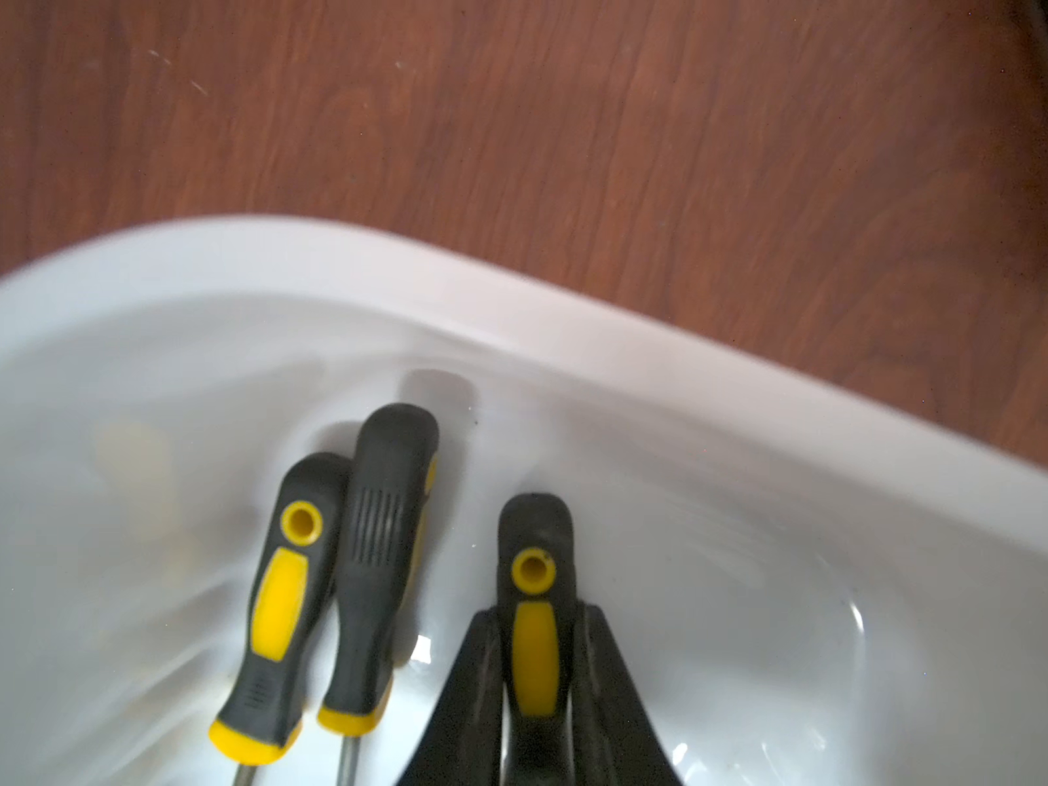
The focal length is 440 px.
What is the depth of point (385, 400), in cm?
9.6
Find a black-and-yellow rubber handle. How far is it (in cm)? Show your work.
Pixel: (256, 724)
Endpoints: (250, 598), (318, 617)
Size in pixels = √((318 - 250)² + (617 - 598)²) = 71 px
Physical size ≈ 1.3 cm
Depth = focal length · physical size / size in pixels = 440 · 1.3 / 71 = 8.1 cm
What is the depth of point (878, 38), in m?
0.09
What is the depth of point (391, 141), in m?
0.10
